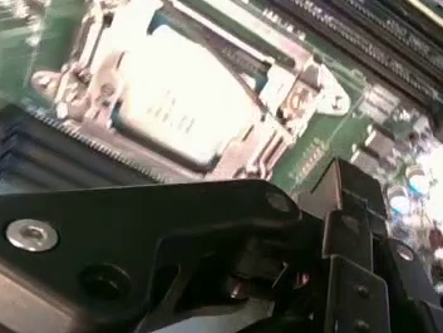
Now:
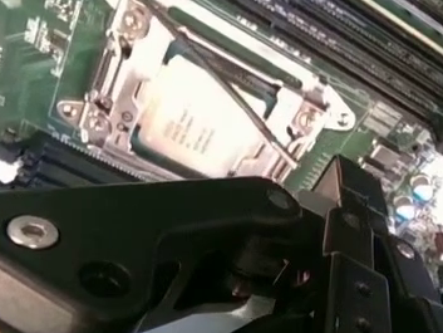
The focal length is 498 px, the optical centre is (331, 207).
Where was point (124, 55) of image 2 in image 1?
[105, 24]
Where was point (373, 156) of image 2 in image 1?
[367, 143]
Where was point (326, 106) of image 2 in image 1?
[320, 87]
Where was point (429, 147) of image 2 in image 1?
[427, 136]
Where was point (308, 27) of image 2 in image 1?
[303, 0]
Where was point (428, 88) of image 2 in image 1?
[428, 72]
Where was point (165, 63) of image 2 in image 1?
[149, 33]
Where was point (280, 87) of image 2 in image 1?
[271, 65]
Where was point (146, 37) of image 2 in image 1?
[129, 4]
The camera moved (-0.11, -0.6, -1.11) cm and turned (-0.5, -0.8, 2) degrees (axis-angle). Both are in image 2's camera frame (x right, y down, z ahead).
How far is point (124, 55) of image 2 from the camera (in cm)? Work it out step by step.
Match in image 1: (105, 24)
Lens distortion: small
Without the rotation = (105, 24) rotated by (0.5, 0.8, -2) degrees = (106, 28)
Parallax in y = 28 − 55 = -27 px
Pixels from centre = 28 − 207 = -179 px
Depth = (focal length × move down − pixels from centre × move ahead) / parallax = (498 × (-0.6) − (-179) × (-1.11)) / (-27) = (-298.8 − 198.69) / (-27) = -497.49 / (-27) = 18.4 cm
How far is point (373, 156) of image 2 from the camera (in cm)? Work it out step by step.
Match in image 1: (367, 143)
Lens distortion: small
Without the rotation = (367, 143) rotated by (0.5, 0.8, -2) degrees = (372, 137)
Parallax in y = 137 − 156 = -19 px
Pixels from centre = 137 − 207 = -70 px
Depth = (focal length × move down − pixels from centre × move ahead) / parallax = (498 × (-0.6) − (-70) × (-1.11)) / (-19) = (-298.8 − 77.7) / (-19) = -376.5 / (-19) = 19.8 cm
